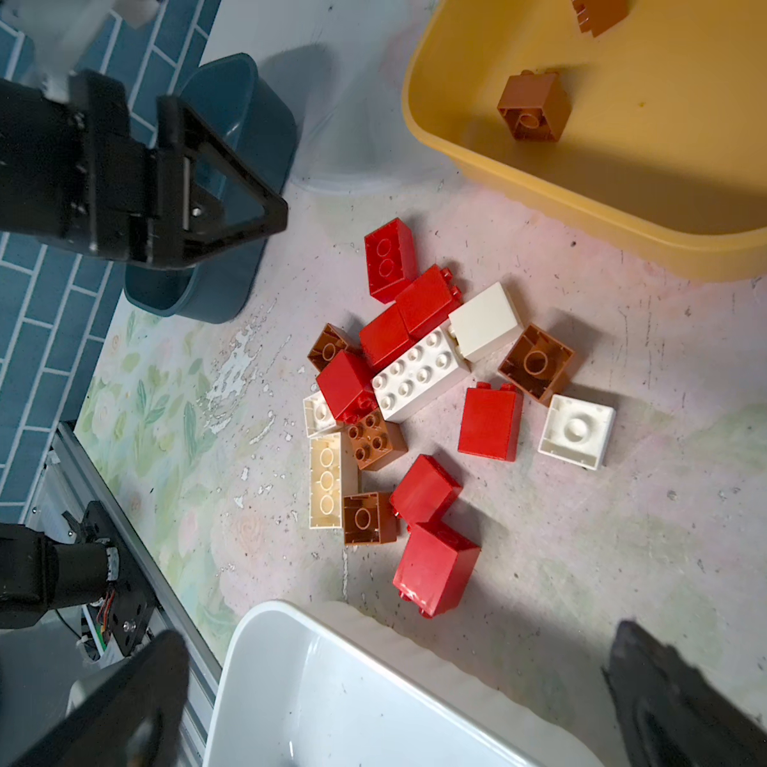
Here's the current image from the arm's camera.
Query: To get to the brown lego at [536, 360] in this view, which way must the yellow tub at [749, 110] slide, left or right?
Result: Left.
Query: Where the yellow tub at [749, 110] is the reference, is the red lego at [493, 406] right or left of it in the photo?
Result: Left.
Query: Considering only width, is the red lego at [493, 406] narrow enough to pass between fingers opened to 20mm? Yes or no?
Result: No.
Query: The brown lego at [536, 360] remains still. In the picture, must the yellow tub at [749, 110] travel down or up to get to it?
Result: Down.
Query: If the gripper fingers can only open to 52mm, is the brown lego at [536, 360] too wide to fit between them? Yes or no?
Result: No.
